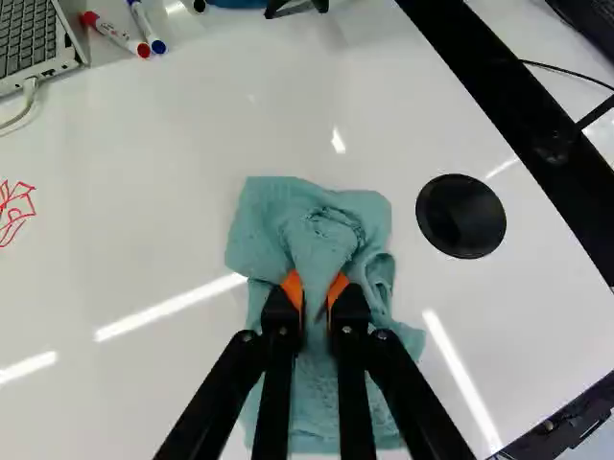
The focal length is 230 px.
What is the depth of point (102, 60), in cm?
27.6
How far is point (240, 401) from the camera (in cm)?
11.1
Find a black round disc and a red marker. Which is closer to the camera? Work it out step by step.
Black round disc: at (461, 216), depth ≈ 22.9 cm
Red marker: at (115, 34), depth ≈ 27.1 cm
Depths: 22.9 < 27.1
Closer to the camera: black round disc
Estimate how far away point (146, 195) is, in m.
0.230
